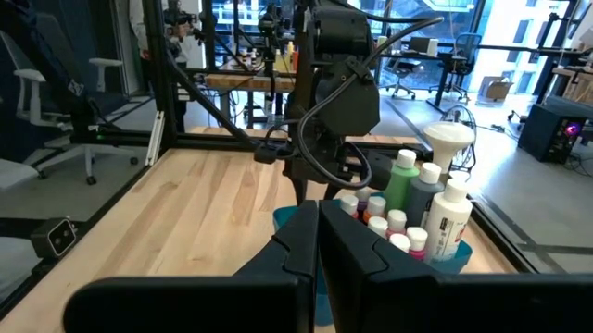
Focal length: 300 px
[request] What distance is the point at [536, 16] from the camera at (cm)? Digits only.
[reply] 371
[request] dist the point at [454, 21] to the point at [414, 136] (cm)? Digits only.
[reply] 208
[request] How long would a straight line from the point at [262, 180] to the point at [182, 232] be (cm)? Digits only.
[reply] 23
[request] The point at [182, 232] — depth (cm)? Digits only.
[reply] 53
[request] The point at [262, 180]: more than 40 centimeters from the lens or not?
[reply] Yep.
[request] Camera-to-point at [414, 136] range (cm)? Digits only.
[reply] 314
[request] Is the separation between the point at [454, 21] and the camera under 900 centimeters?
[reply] Yep.
